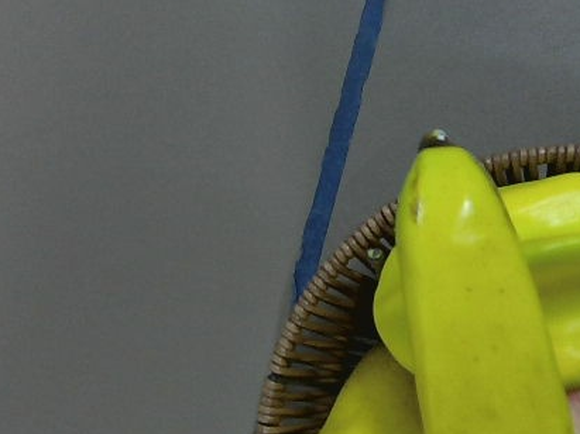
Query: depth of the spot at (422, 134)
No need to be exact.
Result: 28 centimetres
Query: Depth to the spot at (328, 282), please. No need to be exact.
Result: 24 centimetres
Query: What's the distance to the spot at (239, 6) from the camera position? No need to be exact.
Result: 30 centimetres
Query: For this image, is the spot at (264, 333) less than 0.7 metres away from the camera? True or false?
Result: True
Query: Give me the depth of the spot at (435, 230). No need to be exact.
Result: 17 centimetres
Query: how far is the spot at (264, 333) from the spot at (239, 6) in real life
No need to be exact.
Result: 15 centimetres
